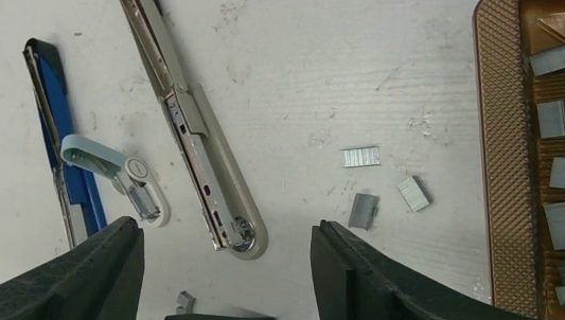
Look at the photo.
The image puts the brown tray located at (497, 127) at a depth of 239 mm.
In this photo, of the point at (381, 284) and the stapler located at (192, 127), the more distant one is the stapler located at (192, 127).
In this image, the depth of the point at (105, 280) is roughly 101 mm.
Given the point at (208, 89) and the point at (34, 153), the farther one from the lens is the point at (34, 153).
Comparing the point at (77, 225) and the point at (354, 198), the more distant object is the point at (77, 225).
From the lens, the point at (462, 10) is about 293 mm away.
